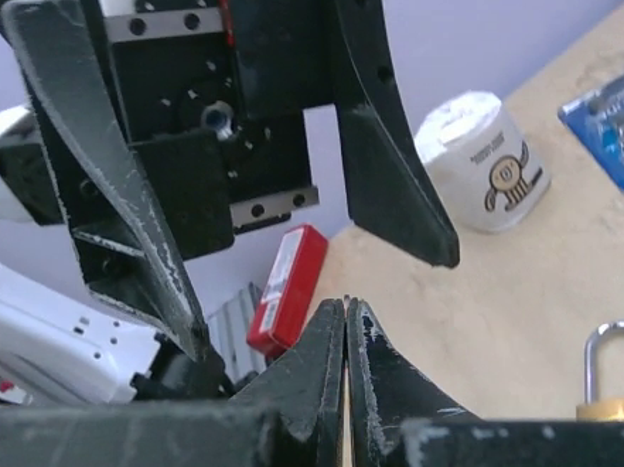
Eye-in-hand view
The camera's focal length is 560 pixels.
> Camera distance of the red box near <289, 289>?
0.688 m
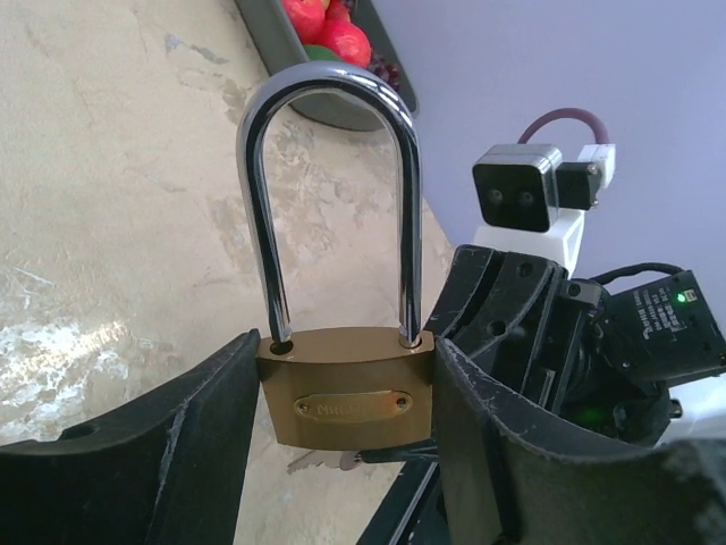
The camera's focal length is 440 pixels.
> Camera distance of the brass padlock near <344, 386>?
0.135 m
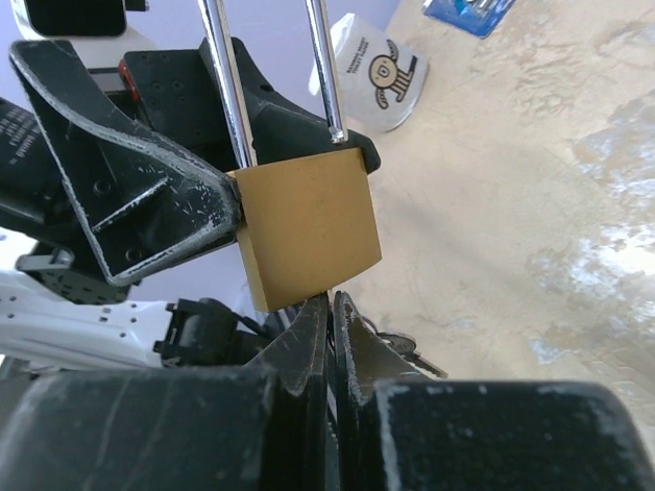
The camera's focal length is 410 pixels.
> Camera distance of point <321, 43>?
0.138 m
